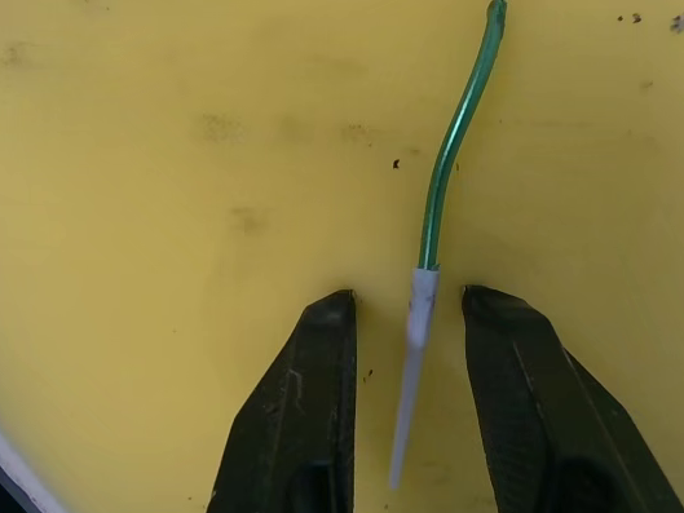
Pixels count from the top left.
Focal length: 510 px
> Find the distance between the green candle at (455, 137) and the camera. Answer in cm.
About 9.2 cm.
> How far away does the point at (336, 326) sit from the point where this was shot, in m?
About 0.085 m.
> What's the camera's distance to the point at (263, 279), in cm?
About 10.3 cm.
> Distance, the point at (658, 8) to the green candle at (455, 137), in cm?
About 4.3 cm.
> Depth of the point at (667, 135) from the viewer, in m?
About 0.089 m.
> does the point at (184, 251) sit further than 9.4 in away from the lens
No.
